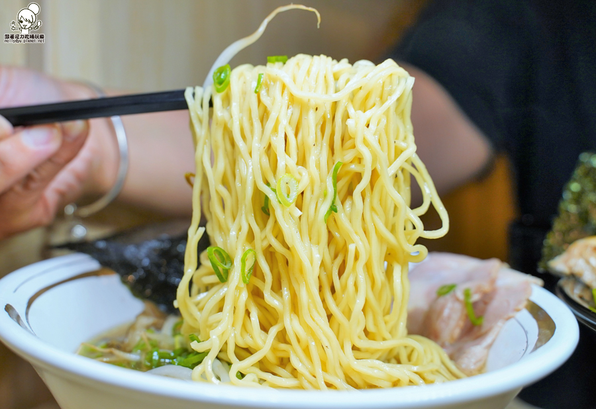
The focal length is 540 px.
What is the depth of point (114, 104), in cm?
17.4
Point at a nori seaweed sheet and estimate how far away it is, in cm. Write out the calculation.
Pixel: (145, 259)
Edges: (57, 246), (183, 266)
Apparent size = √((183 - 57)² + (266 - 246)²) = 128 px
Real size ≈ 5.1 cm
Depth = focal length × real size / apparent size = 540 × 5.1 / 128 = 21.5 cm
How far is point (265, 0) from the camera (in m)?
0.32
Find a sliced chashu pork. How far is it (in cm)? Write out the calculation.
Pixel: (451, 307)
Edges: (408, 319), (540, 283)
Apparent size = √((540 - 408)² + (319 - 283)²) = 137 px
Real size ≈ 4.9 cm
Depth = focal length × real size / apparent size = 540 × 4.9 / 137 = 19.3 cm
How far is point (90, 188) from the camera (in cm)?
29.1
